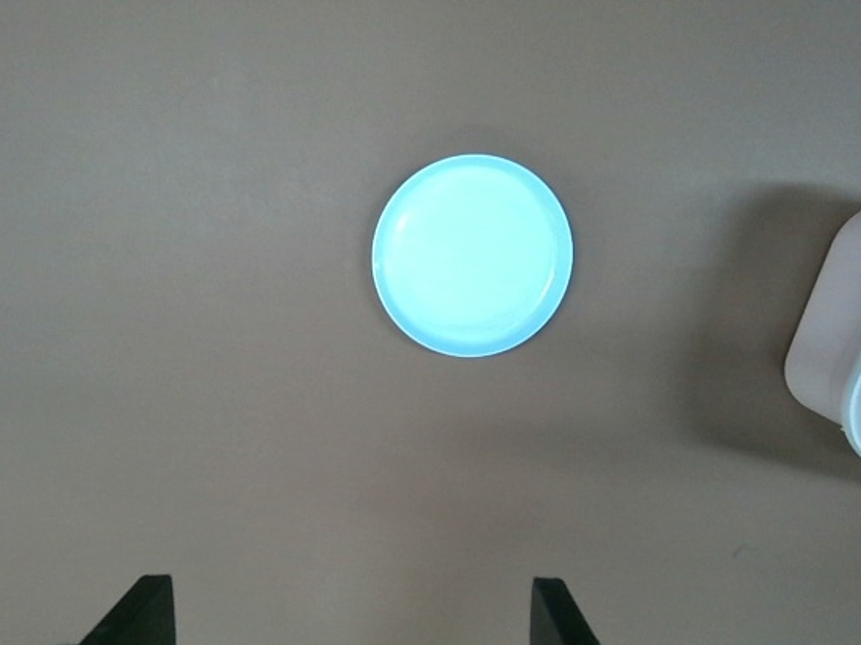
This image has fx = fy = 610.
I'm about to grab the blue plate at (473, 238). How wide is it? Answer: approx. 185 mm
